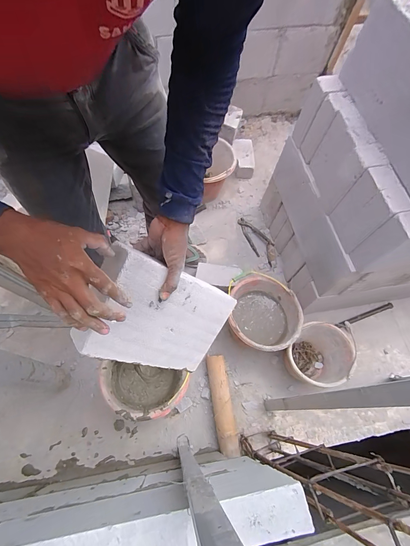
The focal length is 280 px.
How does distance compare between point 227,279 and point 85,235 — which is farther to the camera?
point 227,279

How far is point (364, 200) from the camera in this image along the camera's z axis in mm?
864

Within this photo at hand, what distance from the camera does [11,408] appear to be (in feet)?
3.02

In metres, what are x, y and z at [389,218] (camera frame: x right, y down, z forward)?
(0.468, -0.128, 0.798)

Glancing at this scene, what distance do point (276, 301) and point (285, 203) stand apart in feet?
1.40

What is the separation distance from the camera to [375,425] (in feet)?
3.47

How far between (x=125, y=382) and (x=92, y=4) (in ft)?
3.12

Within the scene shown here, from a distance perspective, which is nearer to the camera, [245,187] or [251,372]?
[251,372]

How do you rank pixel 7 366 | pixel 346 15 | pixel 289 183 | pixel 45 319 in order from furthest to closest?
pixel 346 15 > pixel 289 183 > pixel 45 319 > pixel 7 366

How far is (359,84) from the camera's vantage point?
94.3 cm

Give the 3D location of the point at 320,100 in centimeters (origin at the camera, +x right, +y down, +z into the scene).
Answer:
(36.2, -53.6, 102.8)

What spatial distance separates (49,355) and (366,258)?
3.829ft

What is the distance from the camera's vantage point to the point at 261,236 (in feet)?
4.65

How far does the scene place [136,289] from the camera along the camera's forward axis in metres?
0.47

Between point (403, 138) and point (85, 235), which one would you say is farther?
point (403, 138)

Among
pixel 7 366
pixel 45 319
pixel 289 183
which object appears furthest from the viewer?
pixel 289 183

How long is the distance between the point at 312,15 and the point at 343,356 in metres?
1.53

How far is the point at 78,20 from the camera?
24.3 centimetres

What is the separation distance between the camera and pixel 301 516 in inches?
16.99

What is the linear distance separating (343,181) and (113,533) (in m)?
1.03

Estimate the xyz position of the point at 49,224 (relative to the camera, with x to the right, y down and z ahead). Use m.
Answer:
(-0.204, -0.061, 0.364)

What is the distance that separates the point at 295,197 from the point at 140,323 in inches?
36.22

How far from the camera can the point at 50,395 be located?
96.8 centimetres
